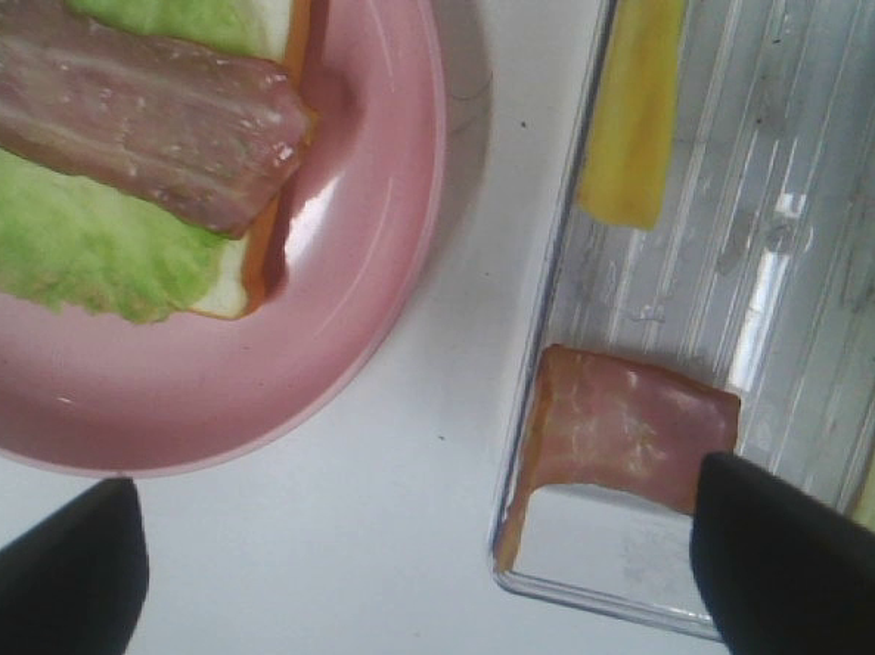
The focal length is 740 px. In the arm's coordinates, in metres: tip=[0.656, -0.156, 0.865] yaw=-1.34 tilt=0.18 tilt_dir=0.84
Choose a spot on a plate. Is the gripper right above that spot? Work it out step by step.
Plate: at (70, 391)
Where the gripper would land: (434, 352)
Error right in the picture ≈ -0.116 m
Error up in the picture ≈ -0.017 m
Picture right, in the arm's axes = (cos(yaw), sin(yaw)) = (cos(-1.34), sin(-1.34)) = (0.229, -0.973)
Picture up, in the arm's axes = (-sin(yaw), cos(yaw)) = (0.973, 0.229)
Move = error right * picture right + error up * picture up = -0.116 * (0.229, -0.973) + (-0.017) * (0.973, 0.229) = (-0.043, 0.109) m
Target = tip + move = (0.656, -0.156) + (-0.043, 0.109) = (0.613, -0.047) m
Length of the move = sqrt((-0.043)^2 + 0.109^2) = 0.117 m
Lined up (within 0.02 m)? 0.117 >= 0.02, so no
